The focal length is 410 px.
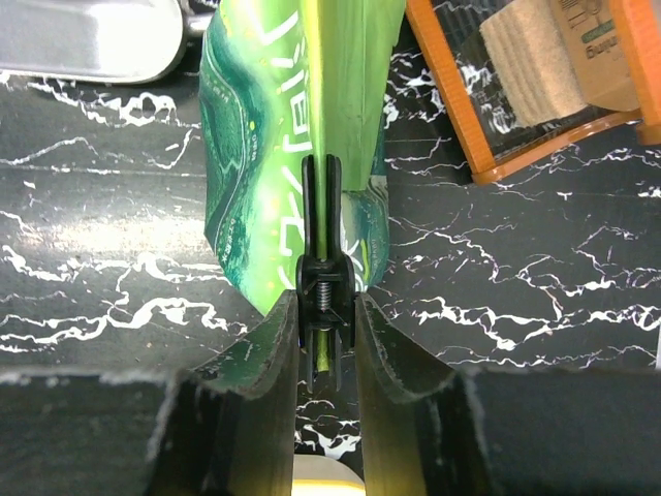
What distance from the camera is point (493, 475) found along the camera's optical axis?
0.035m

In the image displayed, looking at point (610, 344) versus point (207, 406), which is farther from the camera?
point (610, 344)

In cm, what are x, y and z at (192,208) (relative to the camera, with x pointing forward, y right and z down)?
(34.3, -12.0, -3.7)

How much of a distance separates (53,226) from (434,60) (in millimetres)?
343

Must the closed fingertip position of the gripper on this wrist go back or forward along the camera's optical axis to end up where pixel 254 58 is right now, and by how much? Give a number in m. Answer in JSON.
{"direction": "forward", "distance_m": 0.040}

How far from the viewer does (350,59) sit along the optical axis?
7.06 inches

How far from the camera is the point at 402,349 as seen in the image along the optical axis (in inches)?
3.61

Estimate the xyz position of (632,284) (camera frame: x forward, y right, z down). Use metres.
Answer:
(0.424, 0.316, 0.034)

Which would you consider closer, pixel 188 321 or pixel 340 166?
pixel 340 166

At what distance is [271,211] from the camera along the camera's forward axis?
0.202m

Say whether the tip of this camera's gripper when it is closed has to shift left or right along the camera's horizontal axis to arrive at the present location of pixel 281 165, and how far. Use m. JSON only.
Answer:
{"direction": "left", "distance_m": 0.024}

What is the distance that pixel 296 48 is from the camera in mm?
173

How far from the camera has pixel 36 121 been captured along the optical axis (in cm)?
31.6

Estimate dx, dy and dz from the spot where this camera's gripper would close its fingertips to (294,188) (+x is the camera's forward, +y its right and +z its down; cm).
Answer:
(4.3, -1.7, -5.0)

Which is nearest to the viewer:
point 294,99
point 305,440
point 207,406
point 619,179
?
point 207,406

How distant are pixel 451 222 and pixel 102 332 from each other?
12.81 inches

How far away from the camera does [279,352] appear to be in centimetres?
9.0

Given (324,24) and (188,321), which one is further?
(188,321)

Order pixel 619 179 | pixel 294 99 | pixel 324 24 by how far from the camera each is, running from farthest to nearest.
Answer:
pixel 619 179
pixel 294 99
pixel 324 24

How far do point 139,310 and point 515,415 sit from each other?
36.3cm

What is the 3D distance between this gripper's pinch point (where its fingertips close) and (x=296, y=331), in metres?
0.026

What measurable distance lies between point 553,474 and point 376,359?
0.195ft

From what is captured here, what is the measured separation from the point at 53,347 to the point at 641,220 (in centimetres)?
57.5

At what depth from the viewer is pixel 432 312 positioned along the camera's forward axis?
390 mm

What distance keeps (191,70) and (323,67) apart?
0.220m

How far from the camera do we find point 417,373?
77mm

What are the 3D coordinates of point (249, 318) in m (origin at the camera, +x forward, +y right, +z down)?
(0.361, -0.076, 0.059)
